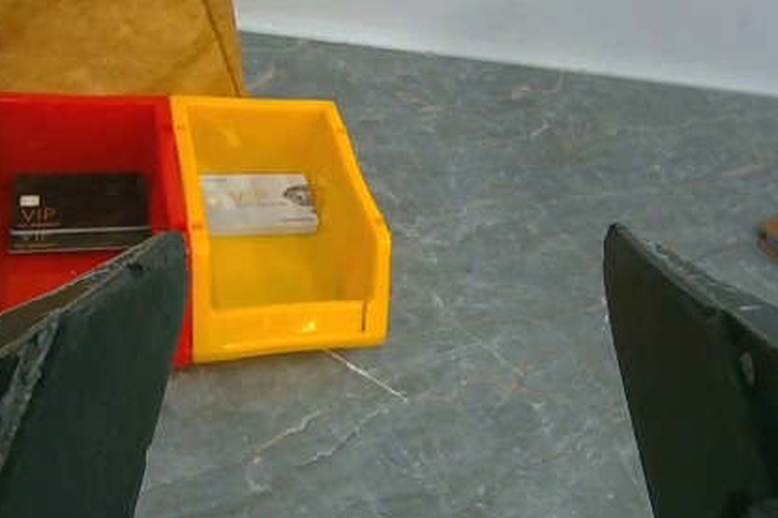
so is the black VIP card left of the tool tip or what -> Yes
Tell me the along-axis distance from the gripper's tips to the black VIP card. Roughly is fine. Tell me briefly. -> About 21 cm.
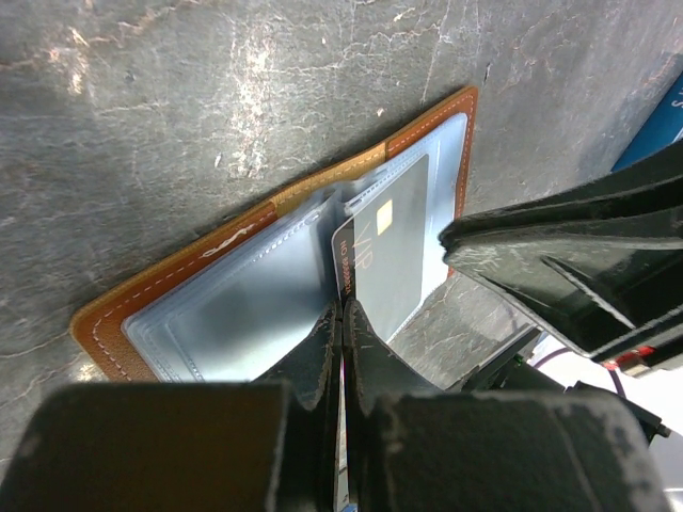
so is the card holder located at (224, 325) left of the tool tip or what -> Yes
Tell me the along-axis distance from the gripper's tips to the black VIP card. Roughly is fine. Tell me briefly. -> About 2 cm.
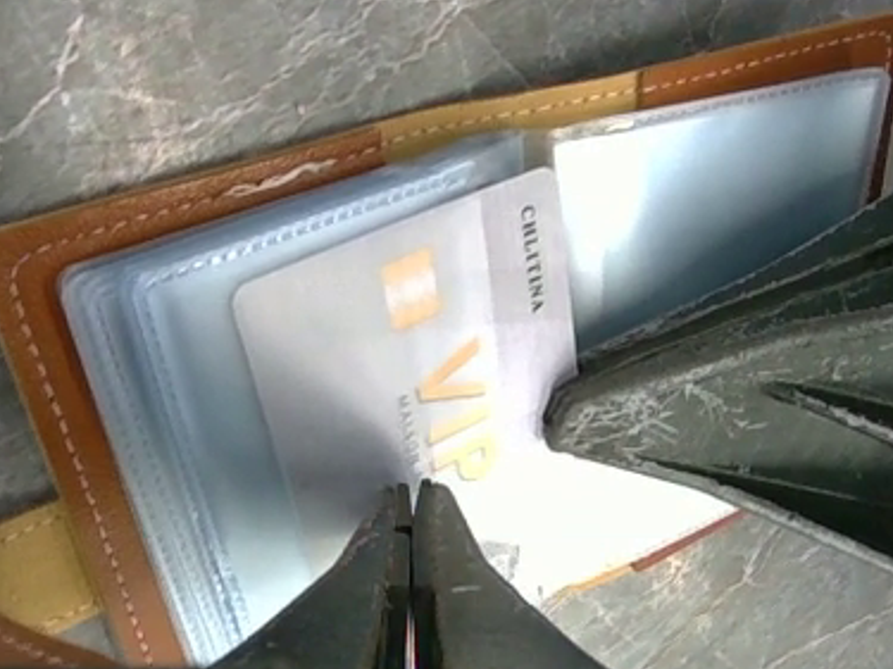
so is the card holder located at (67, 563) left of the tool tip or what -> Yes
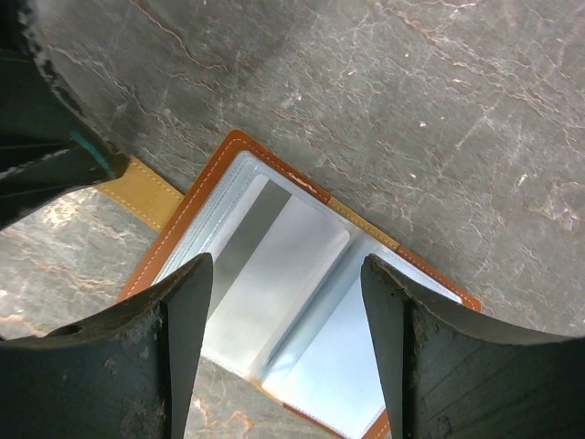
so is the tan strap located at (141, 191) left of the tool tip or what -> Yes
